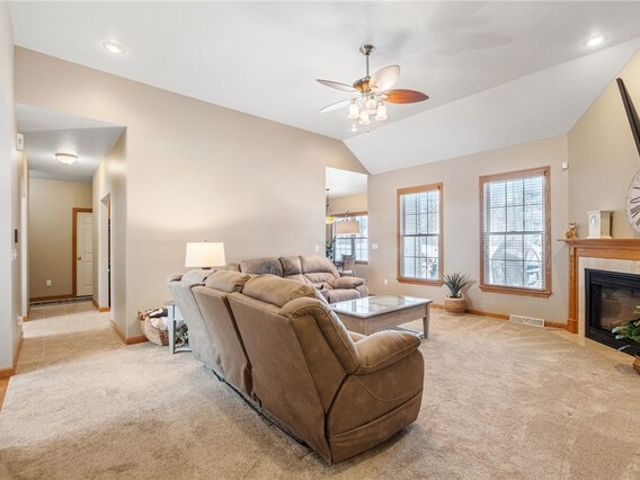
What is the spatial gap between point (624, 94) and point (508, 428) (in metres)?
2.02

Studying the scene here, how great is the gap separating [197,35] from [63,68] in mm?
1720

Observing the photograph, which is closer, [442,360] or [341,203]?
[442,360]

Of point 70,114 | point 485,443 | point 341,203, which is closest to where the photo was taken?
point 485,443

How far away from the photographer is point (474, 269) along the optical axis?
568 cm

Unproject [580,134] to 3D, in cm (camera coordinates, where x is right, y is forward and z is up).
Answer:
(346, 438, 139)

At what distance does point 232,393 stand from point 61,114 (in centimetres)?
355

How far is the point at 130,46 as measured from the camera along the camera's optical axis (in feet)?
11.5

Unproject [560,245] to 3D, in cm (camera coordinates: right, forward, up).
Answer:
(345, 475, -7)

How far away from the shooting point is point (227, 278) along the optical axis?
7.76ft

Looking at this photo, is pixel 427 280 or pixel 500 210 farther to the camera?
pixel 427 280

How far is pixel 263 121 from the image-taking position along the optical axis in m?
5.45

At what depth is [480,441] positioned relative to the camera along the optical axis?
2060 millimetres

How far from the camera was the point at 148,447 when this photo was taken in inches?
82.3

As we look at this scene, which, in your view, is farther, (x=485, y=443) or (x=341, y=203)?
(x=341, y=203)

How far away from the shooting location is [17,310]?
4082 millimetres

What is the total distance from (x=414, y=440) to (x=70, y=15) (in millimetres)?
4324

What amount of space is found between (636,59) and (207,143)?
508 cm

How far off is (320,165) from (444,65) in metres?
2.91

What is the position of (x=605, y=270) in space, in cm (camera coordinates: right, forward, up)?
(340, 392, -37)

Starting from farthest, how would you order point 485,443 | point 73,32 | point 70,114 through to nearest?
point 70,114
point 73,32
point 485,443

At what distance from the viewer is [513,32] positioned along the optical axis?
3.11m

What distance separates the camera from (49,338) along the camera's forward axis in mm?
4511
